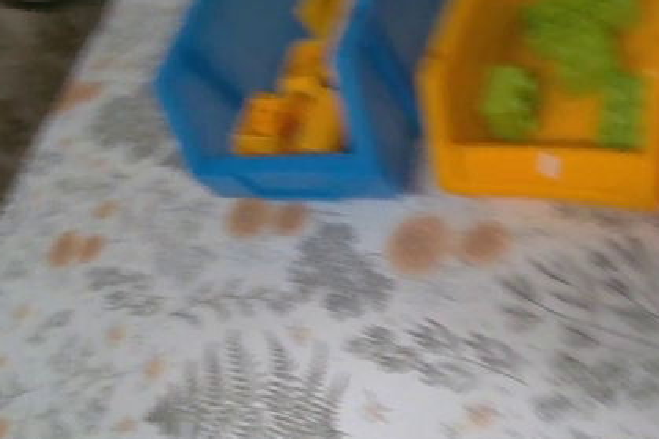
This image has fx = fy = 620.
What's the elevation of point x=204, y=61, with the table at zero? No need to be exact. 9 centimetres
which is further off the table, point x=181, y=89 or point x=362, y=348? Point x=181, y=89
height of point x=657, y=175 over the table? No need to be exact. 4 centimetres
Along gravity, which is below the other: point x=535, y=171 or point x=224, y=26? Point x=535, y=171
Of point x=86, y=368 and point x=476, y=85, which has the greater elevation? Point x=476, y=85
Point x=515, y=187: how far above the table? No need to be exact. 3 centimetres
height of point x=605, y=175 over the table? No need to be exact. 4 centimetres
